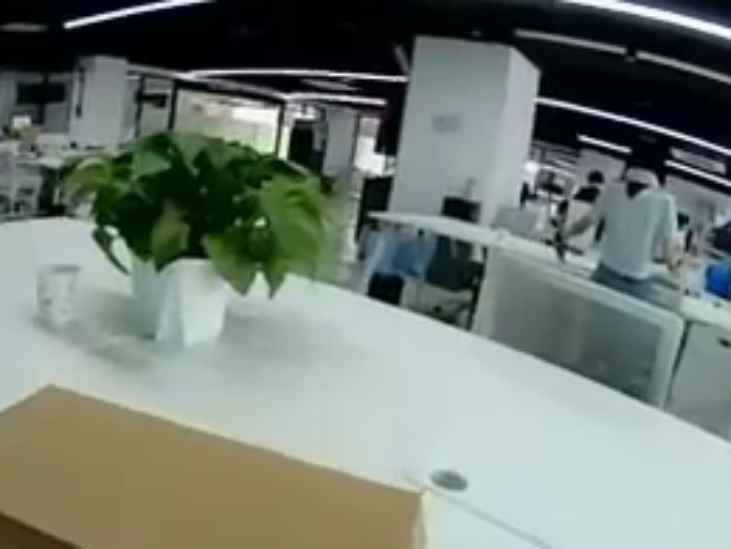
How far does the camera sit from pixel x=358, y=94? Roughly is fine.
About 612 cm.

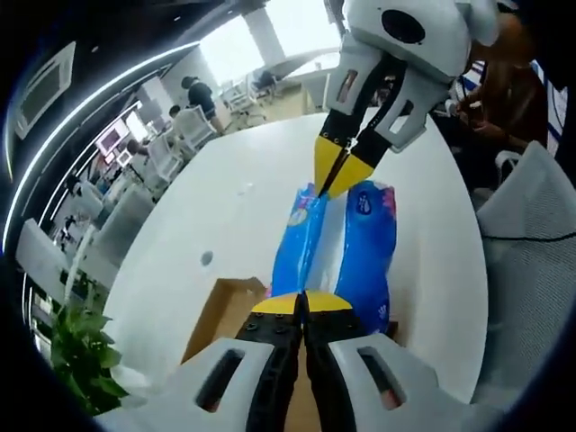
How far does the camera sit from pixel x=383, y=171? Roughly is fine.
About 42 cm.

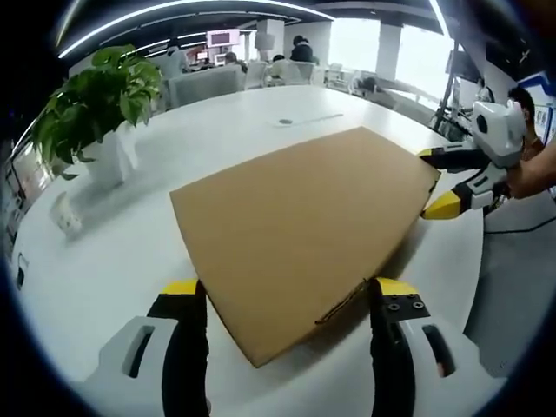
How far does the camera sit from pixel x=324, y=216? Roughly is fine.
About 13 cm.

